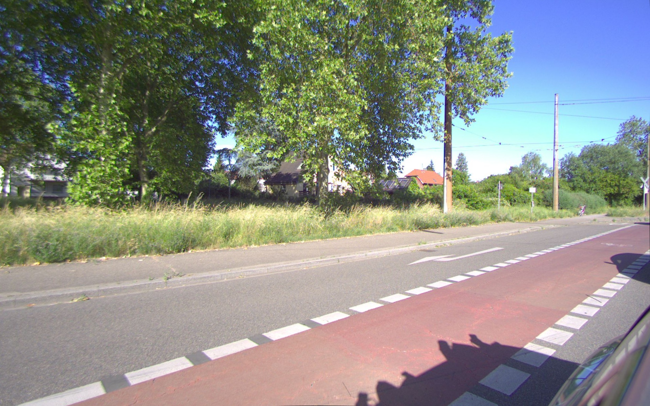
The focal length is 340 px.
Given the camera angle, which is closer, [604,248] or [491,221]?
[604,248]

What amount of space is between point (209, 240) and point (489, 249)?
8160mm

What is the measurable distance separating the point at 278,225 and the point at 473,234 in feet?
26.8

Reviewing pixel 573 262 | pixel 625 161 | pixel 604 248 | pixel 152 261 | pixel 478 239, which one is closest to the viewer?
pixel 152 261

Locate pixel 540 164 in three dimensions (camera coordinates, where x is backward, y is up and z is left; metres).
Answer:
(-69.00, 6.92, -45.06)

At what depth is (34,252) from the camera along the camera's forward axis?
6794 mm

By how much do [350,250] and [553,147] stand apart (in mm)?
28419

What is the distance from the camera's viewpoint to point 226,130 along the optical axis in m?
26.5

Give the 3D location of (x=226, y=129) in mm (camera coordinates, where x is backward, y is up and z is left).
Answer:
(-27123, 5415, 7579)

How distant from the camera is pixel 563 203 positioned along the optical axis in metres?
32.8

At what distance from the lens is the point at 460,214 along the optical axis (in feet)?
55.8

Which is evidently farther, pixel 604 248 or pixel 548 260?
pixel 604 248

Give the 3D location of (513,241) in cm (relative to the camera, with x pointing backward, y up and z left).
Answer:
(-1221, -149, -700)

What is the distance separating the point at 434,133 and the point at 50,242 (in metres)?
15.2

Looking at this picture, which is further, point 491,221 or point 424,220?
point 491,221

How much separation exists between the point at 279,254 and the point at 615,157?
206ft

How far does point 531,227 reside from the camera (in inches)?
678

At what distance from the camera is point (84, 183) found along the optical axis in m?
11.7

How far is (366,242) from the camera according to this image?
35.0ft

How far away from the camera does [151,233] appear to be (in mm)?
8482

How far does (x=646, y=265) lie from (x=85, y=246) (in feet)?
41.6

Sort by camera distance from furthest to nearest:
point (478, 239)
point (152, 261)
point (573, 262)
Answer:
point (478, 239) > point (573, 262) > point (152, 261)

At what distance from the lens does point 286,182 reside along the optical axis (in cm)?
4391
